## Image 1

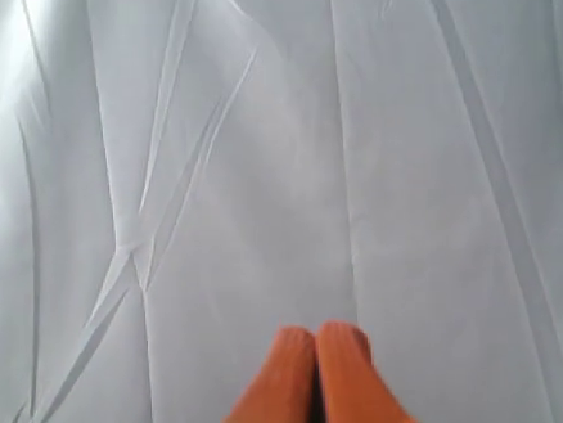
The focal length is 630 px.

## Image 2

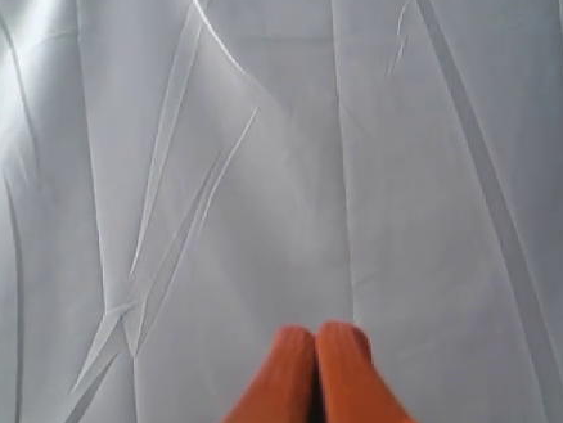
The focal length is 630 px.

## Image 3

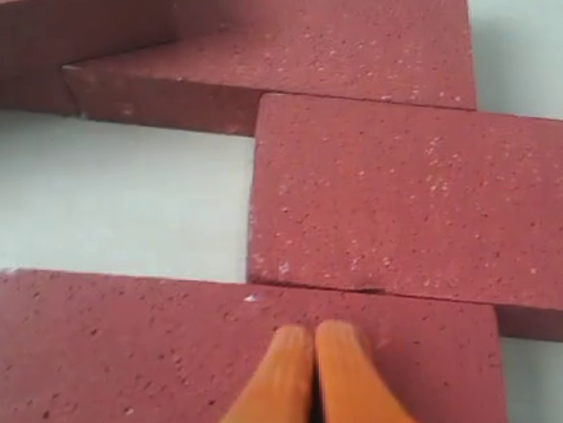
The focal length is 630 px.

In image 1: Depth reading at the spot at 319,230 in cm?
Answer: 73.7 cm
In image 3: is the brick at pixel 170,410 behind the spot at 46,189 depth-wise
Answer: no
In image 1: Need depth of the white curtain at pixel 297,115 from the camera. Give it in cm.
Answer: 73.9 cm
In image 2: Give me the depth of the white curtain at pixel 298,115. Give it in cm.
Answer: 70.2 cm
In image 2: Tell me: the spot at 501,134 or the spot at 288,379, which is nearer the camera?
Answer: the spot at 288,379
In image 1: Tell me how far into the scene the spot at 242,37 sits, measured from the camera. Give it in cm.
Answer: 74.6 cm
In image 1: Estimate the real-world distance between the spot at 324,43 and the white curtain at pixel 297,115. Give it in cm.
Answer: 8.9 cm
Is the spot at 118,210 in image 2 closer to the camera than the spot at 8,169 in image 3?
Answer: no
